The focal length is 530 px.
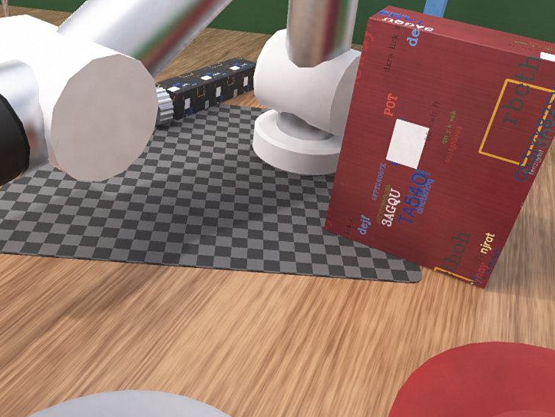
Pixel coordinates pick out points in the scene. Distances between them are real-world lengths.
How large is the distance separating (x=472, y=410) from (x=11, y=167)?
1.148 ft

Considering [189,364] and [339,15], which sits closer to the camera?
[189,364]

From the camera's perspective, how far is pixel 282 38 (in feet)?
1.97

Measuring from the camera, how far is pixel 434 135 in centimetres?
44.2

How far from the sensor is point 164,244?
487 millimetres

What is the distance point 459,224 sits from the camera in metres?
0.47

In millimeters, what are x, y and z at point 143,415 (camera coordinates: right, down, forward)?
(-83, 129, 329)

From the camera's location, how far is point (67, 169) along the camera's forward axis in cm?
36.9

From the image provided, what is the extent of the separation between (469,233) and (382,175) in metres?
0.09

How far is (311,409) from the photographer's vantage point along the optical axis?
1.191 feet

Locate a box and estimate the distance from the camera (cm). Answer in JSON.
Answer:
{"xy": [209, 86], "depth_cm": 73.0}

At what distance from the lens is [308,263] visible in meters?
0.49

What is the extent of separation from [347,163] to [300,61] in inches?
5.90

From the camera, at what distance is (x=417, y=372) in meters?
0.38

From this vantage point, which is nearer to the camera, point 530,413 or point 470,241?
point 530,413

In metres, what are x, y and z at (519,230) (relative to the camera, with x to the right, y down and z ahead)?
(0.269, 0.024, 0.586)

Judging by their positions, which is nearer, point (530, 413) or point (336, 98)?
point (530, 413)

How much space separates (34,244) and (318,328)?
0.845 ft
